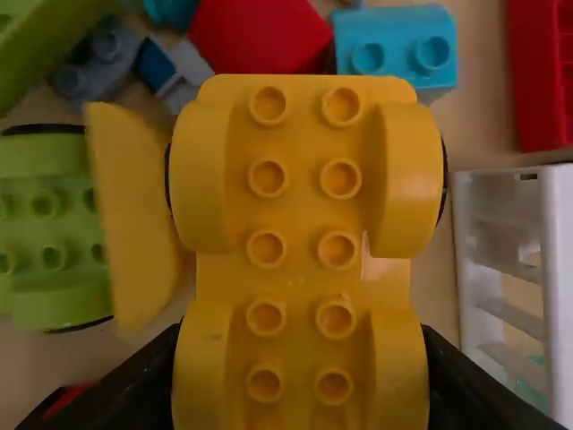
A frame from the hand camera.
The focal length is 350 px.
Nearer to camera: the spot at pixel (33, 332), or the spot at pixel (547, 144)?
The spot at pixel (547, 144)
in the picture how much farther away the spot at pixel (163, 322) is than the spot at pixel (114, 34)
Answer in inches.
0.9 inches
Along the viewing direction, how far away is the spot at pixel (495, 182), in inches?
4.0 inches
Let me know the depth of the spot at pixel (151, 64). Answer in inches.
4.3 inches
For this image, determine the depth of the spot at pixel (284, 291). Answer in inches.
3.1 inches
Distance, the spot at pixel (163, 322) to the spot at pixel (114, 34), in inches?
3.9 inches
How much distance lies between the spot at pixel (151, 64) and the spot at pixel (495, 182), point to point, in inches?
4.3 inches
